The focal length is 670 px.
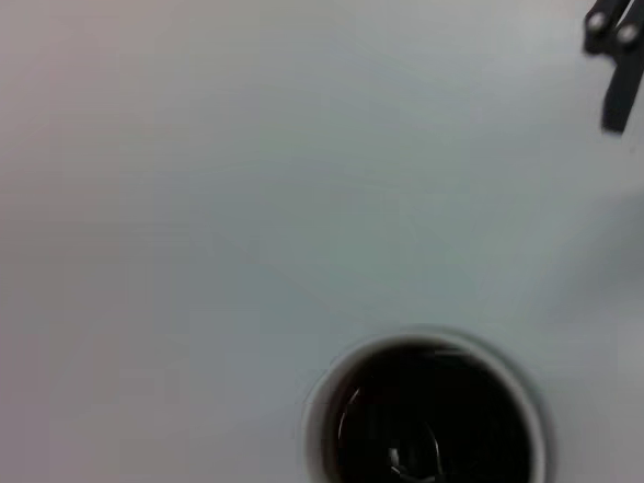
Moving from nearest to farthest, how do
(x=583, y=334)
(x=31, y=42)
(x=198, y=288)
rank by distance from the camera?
1. (x=583, y=334)
2. (x=198, y=288)
3. (x=31, y=42)

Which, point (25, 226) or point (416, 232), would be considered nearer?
point (416, 232)

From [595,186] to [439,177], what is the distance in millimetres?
70

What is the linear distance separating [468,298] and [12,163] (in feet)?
0.894

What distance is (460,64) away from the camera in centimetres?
34.0

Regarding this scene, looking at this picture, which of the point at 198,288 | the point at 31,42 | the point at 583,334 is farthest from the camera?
the point at 31,42

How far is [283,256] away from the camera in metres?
0.337

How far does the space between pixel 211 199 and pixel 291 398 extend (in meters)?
0.113

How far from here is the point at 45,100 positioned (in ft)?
1.310

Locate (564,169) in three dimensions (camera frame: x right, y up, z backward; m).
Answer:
(0.113, 0.034, -0.313)

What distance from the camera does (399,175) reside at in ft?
1.090

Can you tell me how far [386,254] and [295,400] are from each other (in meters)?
0.082

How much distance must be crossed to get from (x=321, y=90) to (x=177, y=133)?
83 mm

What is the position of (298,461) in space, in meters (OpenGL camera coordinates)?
(-0.011, -0.102, -0.309)

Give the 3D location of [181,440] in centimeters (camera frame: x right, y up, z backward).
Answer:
(-6.9, -9.8, -32.7)

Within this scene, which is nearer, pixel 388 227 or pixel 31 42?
pixel 388 227

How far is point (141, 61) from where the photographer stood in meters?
0.388

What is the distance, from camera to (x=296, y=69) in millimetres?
361

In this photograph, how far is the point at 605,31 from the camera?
177mm

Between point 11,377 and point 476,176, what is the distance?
26.6 cm

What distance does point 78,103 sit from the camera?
0.392 meters

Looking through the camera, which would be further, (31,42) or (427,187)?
(31,42)

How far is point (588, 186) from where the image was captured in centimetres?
30.7
